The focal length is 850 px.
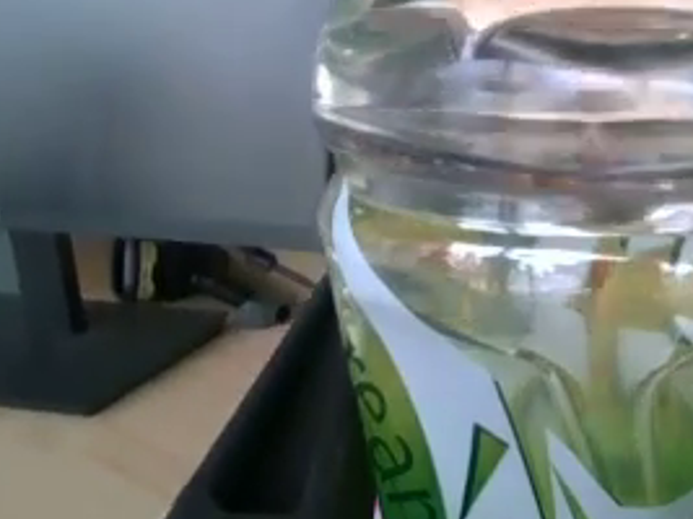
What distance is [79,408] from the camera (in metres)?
0.590

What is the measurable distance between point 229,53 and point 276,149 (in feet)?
0.233

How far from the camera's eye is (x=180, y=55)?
0.605m

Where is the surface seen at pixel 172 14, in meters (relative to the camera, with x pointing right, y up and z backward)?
(-0.110, 0.162, -0.606)

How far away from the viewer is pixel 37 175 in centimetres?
66.5

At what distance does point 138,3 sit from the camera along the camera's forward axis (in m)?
0.617

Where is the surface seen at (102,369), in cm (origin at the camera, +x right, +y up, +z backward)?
(-16.5, -7.9, -64.0)

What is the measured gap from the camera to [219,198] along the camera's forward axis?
59.8 cm

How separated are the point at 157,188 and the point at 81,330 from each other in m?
0.164

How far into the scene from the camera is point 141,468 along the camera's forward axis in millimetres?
516

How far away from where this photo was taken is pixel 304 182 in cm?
56.8

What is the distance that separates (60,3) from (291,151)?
205 millimetres

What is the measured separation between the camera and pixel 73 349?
0.685 meters

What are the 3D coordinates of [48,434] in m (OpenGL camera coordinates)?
(-0.180, -0.111, -0.576)

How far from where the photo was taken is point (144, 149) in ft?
2.039
